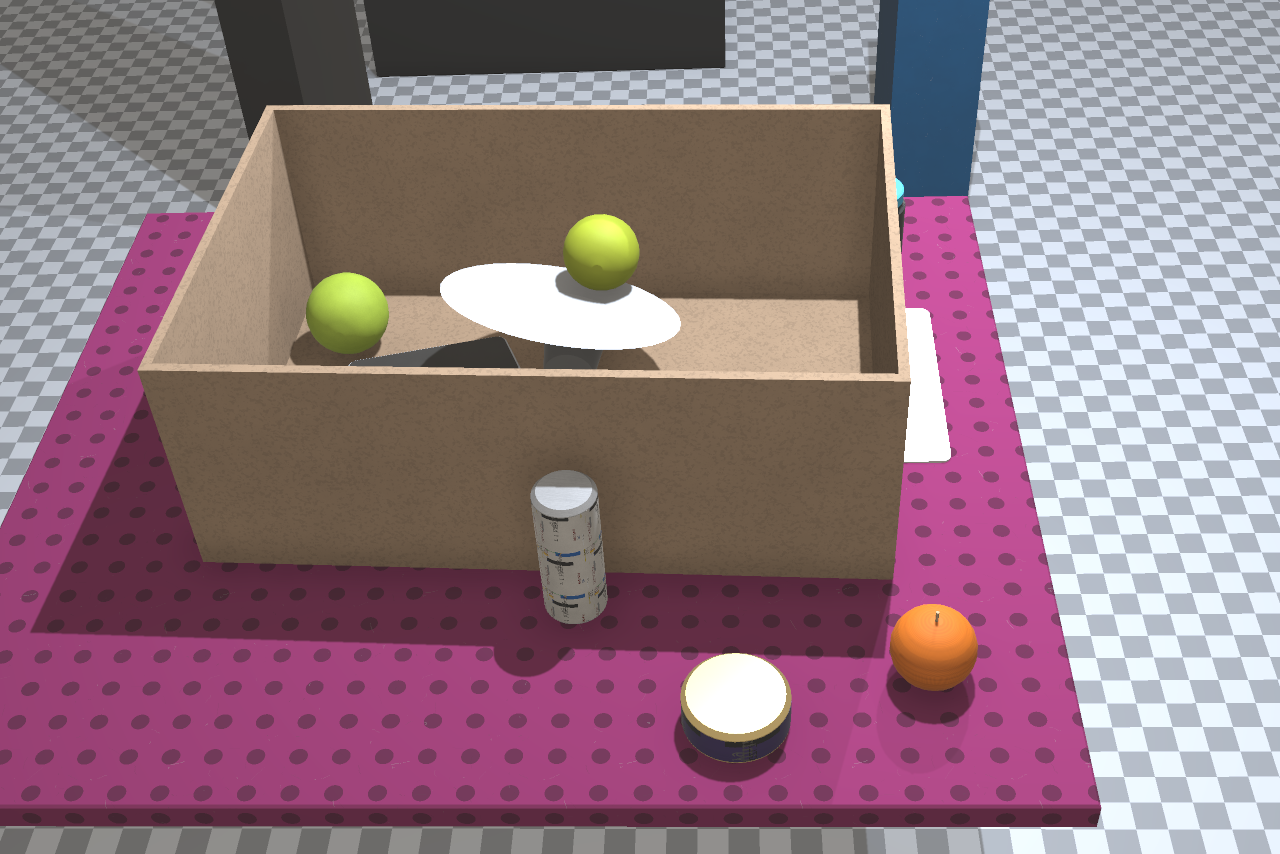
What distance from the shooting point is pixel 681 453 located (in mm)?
1239

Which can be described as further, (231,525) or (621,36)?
(621,36)

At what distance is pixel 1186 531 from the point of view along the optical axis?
2218 millimetres

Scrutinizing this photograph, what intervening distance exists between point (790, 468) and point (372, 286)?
51.7 cm

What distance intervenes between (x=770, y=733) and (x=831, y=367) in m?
0.46

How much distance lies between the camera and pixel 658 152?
4.956 feet

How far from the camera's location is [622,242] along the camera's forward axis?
4.840 ft

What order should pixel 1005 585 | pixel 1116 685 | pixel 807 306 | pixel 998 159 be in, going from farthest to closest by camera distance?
pixel 998 159
pixel 1116 685
pixel 807 306
pixel 1005 585

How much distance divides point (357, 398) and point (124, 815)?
36.4 cm

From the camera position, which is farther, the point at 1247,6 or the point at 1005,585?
the point at 1247,6

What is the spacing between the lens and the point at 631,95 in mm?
3186

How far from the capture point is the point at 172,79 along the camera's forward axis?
3.33 metres

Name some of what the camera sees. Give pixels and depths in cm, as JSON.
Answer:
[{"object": "can", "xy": [736, 707], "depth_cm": 118.3}]

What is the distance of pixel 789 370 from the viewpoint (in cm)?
152.2

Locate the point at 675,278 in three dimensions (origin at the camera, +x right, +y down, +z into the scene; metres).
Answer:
(0.037, -0.153, 1.611)

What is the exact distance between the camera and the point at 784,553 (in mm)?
1307

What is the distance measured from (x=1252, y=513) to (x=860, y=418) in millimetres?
1264

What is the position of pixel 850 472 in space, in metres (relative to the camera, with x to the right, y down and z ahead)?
(0.167, 0.036, 1.239)
